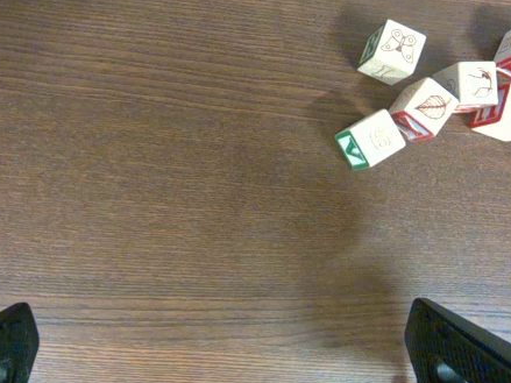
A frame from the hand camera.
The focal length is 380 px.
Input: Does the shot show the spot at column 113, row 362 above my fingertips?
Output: no
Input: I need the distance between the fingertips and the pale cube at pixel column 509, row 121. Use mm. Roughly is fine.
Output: 275
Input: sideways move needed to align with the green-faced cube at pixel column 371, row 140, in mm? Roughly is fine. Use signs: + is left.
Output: -100
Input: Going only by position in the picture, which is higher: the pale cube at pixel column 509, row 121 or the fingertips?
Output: the pale cube at pixel column 509, row 121
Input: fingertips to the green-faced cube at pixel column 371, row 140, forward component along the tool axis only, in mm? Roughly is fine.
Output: 174
